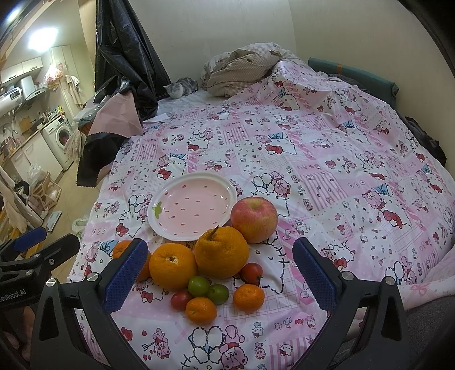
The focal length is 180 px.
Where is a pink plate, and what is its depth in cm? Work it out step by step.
Position in the image: (196, 202)
Endpoints: (152, 228), (231, 184)
Apparent size = √((231 − 152)² + (228 − 184)²) = 90 px
Actual size ≈ 19.8 cm
Depth = focal length × actual size ÷ apparent size = 180 × 19.8 ÷ 90 = 39.6 cm
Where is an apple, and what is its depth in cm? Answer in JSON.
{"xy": [253, 215], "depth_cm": 27.6}
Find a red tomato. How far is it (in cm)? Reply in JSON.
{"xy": [179, 301], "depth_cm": 22.0}
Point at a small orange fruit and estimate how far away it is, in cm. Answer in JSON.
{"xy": [199, 310], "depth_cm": 19.7}
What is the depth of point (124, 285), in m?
0.074
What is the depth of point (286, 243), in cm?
28.3
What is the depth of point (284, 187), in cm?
37.8
